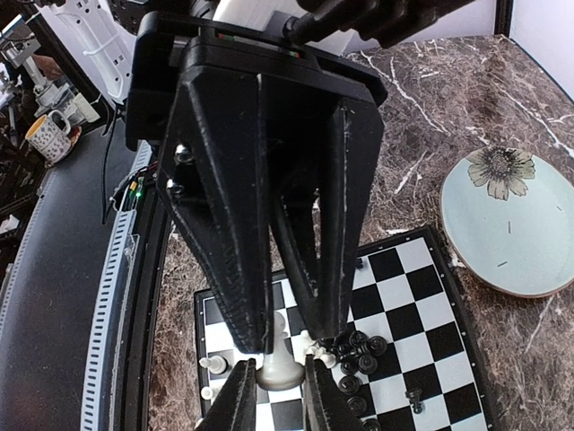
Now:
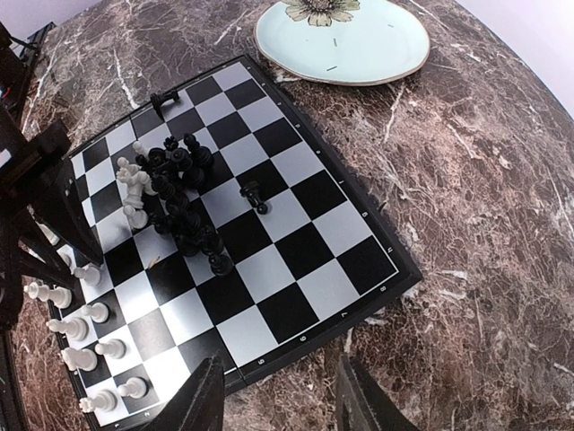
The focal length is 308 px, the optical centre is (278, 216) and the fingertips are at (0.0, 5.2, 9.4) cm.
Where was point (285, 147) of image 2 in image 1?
[449, 354]
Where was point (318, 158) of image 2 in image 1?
[472, 370]
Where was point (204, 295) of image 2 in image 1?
out of view
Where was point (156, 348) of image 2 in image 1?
out of view
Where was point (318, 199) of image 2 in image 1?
[461, 408]
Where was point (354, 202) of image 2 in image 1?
[486, 415]
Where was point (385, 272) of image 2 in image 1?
out of view
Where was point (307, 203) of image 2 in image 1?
[452, 409]
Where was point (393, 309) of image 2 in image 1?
out of view
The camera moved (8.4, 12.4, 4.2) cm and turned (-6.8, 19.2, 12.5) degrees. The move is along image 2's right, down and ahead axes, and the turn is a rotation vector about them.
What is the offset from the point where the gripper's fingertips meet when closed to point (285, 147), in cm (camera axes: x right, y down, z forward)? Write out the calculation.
In image 1: (449, 354)
Lens distortion: too large to triangulate
Depth by eye ≈ 24.6 cm
Right of the camera = (x - centre x) · depth / focal length = (285 - 278) · 24.6 / 308 = 0.6 cm
Down from the camera = (y - centre y) · depth / focal length = (147 - 216) · 24.6 / 308 = -5.5 cm
Offset = (right, down, depth) - fingertips = (0.6, -5.5, 24.6) - (0.0, 5.2, 9.4) = (0.6, -10.7, 15.2) cm
Between the fingers? no
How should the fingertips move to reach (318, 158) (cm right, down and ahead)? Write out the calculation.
In image 1: (472, 370)
Lens distortion: too large to triangulate
Depth by eye ≈ 23.9 cm
Right of the camera = (x - centre x) · depth / focal length = (318 - 278) · 23.9 / 308 = 3.1 cm
Down from the camera = (y - centre y) · depth / focal length = (158 - 216) · 23.9 / 308 = -4.5 cm
Offset = (right, down, depth) - fingertips = (3.1, -4.5, 23.9) - (0.0, 5.2, 9.4) = (3.1, -9.7, 14.5) cm
Between the fingers? no
